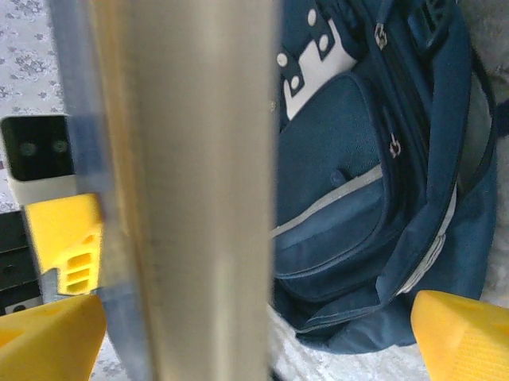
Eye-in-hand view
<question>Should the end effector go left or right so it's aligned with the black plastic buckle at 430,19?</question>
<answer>Right, that's it.</answer>
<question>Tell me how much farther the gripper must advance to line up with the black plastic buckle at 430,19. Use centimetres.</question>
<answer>About 15.7 centimetres.</answer>
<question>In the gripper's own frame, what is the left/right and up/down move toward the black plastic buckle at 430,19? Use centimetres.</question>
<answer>Go 11.3 centimetres right and 8.8 centimetres up.</answer>
